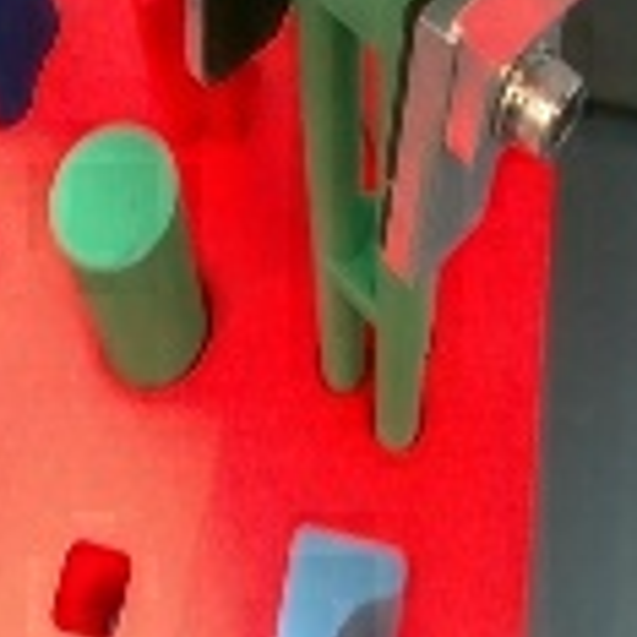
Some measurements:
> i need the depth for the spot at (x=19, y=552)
23 cm.
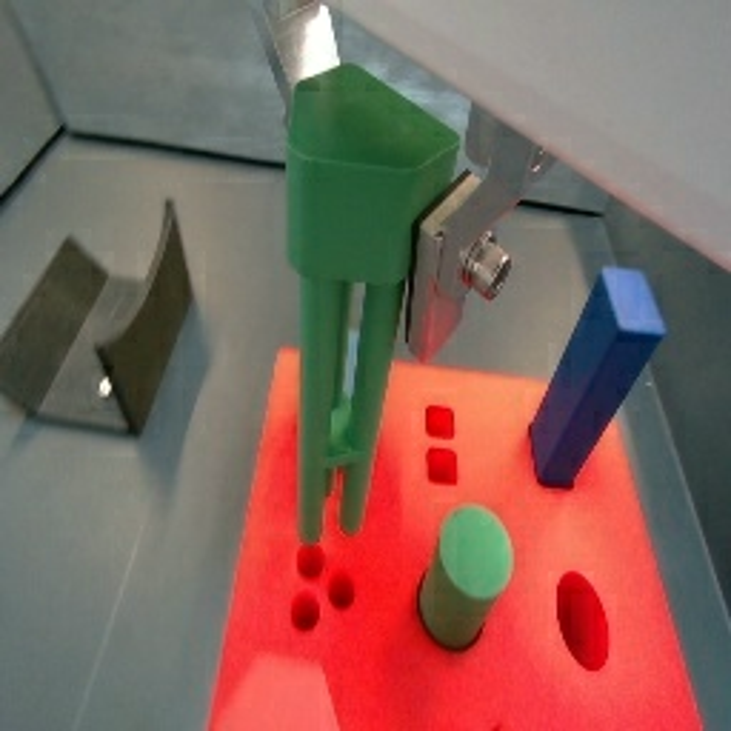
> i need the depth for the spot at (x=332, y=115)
12 cm.
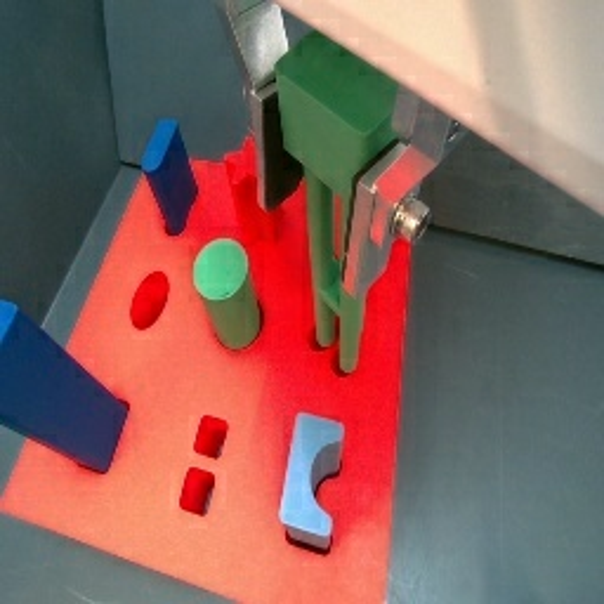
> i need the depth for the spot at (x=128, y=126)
38 cm.
